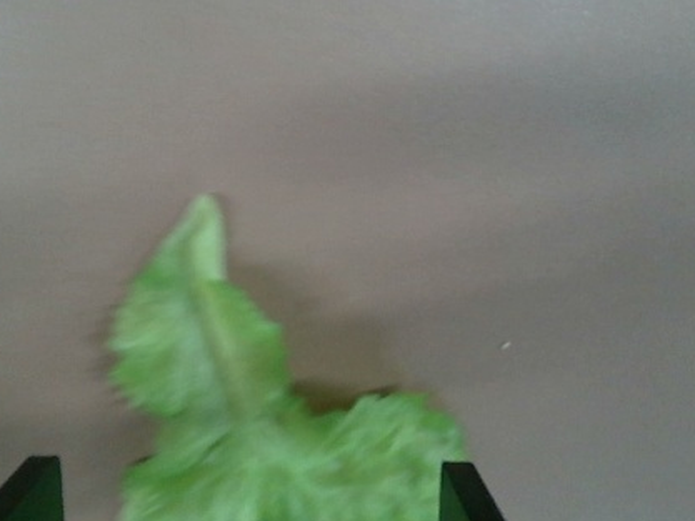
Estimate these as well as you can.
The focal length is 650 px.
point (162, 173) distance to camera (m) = 0.203
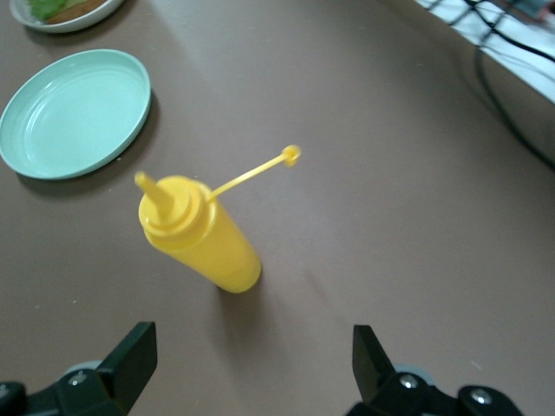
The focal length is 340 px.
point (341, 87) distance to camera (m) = 0.401
